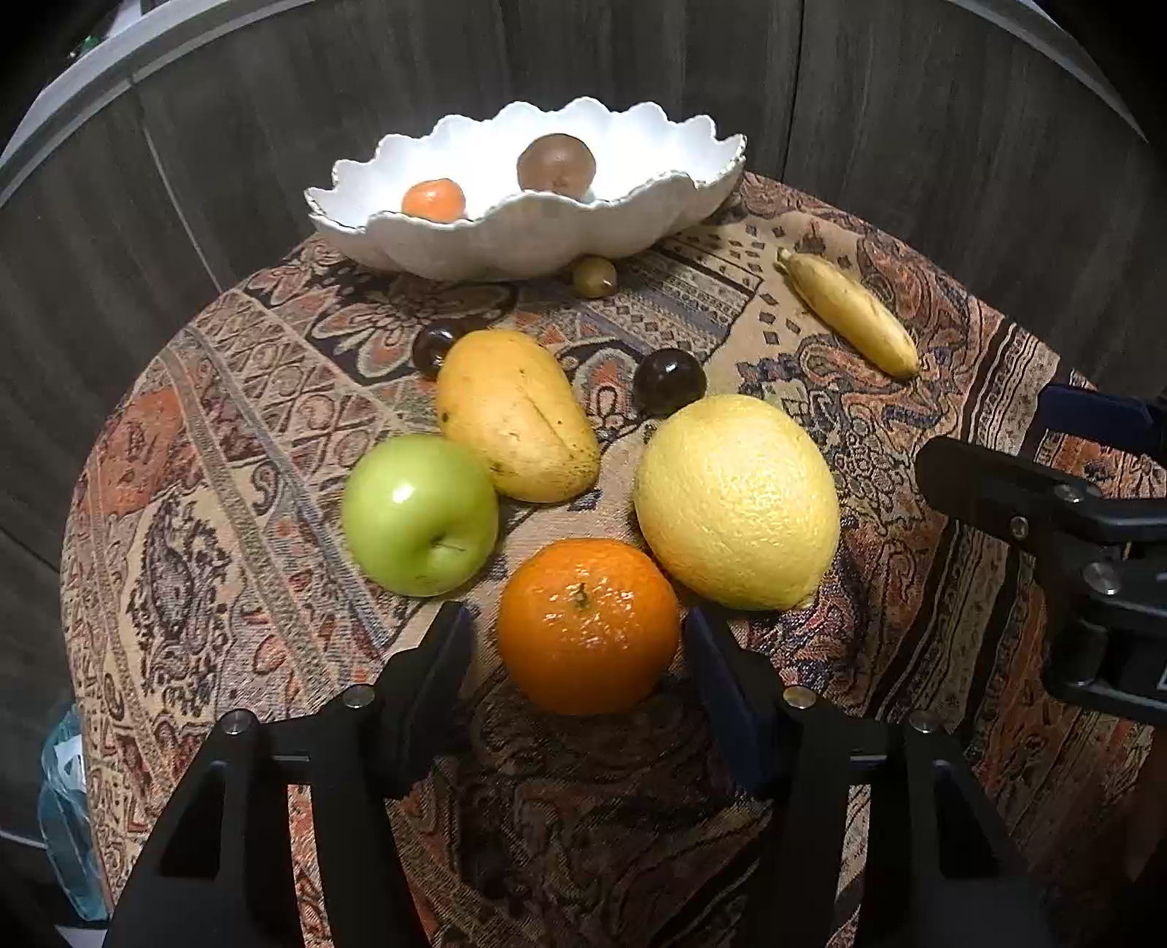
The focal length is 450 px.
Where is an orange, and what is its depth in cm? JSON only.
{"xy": [589, 617], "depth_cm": 9.7}
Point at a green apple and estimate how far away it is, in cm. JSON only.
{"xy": [419, 504], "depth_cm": 11.3}
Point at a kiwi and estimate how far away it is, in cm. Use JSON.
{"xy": [556, 162], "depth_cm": 23.3}
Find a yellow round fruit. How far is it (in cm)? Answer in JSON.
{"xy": [735, 498], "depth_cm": 10.0}
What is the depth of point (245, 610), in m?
0.132
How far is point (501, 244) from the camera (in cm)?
17.2
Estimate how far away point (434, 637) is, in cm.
9.6
